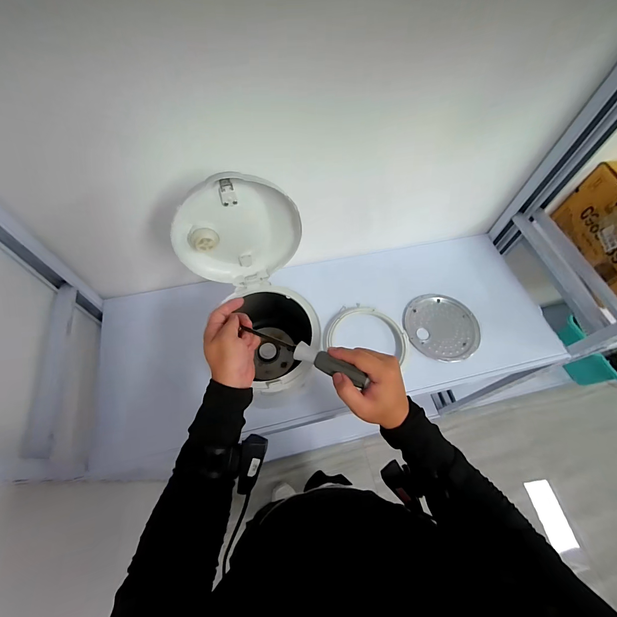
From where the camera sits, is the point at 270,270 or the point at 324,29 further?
the point at 324,29

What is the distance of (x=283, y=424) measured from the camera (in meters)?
0.65

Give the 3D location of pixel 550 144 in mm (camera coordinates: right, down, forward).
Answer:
(556, -375, 694)

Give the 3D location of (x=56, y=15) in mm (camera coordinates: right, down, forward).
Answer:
(-412, -478, 500)

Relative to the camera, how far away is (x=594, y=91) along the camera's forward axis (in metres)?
0.60

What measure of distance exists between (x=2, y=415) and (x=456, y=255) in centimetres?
113.8

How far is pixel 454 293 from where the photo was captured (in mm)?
973

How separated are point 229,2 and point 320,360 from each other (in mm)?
755

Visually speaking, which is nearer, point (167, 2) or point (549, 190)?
point (167, 2)

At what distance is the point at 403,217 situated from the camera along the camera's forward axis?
946 mm

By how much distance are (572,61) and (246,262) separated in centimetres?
73.1

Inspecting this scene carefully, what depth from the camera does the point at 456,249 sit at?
3.137 ft

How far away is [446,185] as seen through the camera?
85.5 cm

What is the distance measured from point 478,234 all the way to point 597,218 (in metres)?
0.28

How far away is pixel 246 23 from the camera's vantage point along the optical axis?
655 mm

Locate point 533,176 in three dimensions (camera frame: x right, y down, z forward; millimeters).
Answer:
(569, -332, 762)

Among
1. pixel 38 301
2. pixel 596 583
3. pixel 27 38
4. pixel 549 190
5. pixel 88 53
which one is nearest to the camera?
pixel 27 38

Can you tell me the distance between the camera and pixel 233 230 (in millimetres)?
510

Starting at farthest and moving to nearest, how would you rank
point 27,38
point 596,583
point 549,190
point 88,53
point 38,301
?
point 596,583
point 549,190
point 38,301
point 88,53
point 27,38

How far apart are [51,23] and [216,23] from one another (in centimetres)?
29.8

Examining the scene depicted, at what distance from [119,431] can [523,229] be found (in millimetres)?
1156

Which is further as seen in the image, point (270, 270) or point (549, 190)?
point (549, 190)

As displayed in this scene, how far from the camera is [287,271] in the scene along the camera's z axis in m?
0.97
